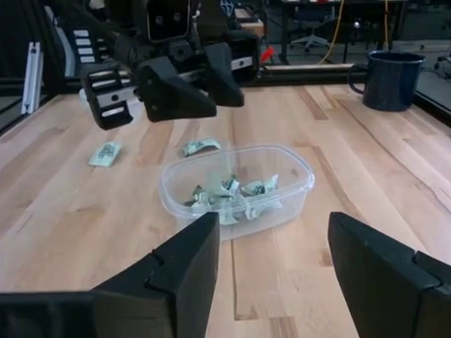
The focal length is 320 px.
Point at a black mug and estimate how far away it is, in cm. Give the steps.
Pixel: (393, 69)
Opposite edges: (375, 109), (390, 51)
Size in the image = sqrt((390 - 375)**2 + (109 - 51)**2) = 60 px
True size ~ 11.1 cm
Distance = focal length * true size / size in the image = 320 * 11.1 / 60 = 59.2 cm
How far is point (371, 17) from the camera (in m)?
3.423
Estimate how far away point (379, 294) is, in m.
0.075
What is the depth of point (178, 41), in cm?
26.8
